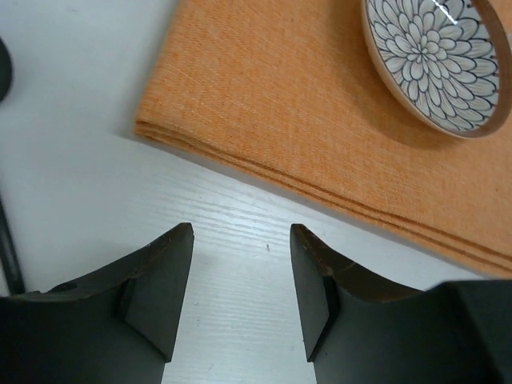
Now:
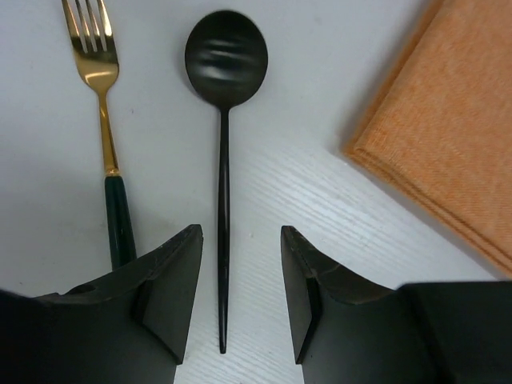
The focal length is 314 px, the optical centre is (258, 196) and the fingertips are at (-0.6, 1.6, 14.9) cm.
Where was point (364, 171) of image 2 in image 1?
[163, 147]
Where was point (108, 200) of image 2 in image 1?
out of view
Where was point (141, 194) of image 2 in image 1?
out of view
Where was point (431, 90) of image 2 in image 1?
[198, 54]
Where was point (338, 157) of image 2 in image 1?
[131, 139]
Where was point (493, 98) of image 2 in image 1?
[269, 57]
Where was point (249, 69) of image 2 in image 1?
out of view
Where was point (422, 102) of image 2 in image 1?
[191, 67]
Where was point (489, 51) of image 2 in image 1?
[250, 17]
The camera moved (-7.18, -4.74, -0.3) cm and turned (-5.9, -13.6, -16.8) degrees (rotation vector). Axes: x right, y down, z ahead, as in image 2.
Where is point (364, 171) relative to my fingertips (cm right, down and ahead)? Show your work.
In image 1: (163, 147)
Lens distortion: small
Without the rotation = (163, 147) rotated by (5.9, 13.6, 16.8) degrees = (260, 101)
Disparity in x = 260 - 364 = -104 px
Pixels from centre = 260 - 258 = 2 px
Depth = (focal length · move right - pixels from centre · move ahead) / disparity = (314 · (-7.18) - 2 · (-0.3)) / (-104) = (-2254.52 - (-0.6)) / (-104) = -2253.92 / (-104) = 21.7 cm
Right of the camera = (x - centre x) · depth / focal length = (364 - 258) · 21.7 / 314 = 7.3 cm
Down from the camera = (y - centre y) · depth / focal length = (171 - 196) · 21.7 / 314 = -1.7 cm
From the fingertips = (right, down, depth) - fingertips = (7.3, -1.7, 21.7) - (-0.6, 1.6, 14.9) = (7.9, -3.3, 6.8) cm
Is that point where the fingertips would close? no
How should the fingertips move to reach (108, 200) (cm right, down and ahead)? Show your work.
In image 1: out of view, so can't triangulate
Depth ≈ 18.1 cm
Right of the camera = (x - centre x) · depth / focal length = (108 - 258) · 18.1 / 314 = -8.6 cm
Down from the camera = (y - centre y) · depth / focal length = (200 - 196) · 18.1 / 314 = 0.2 cm
From the fingertips = (right, down, depth) - fingertips = (-8.6, 0.2, 18.1) - (-0.6, 1.6, 14.9) = (-8.0, -1.4, 3.2) cm
Is that point where the fingertips would close? no
